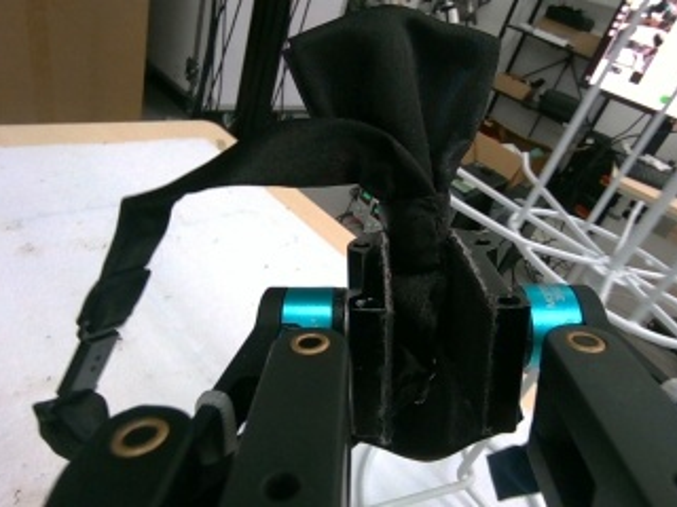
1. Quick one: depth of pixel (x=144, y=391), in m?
0.319 metres
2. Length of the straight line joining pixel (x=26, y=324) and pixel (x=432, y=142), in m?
0.347 metres
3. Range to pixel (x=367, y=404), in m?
0.087 metres
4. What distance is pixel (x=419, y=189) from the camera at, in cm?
9.5 centimetres
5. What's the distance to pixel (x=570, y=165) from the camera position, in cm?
241.8 centimetres
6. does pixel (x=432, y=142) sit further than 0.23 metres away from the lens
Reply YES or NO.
NO
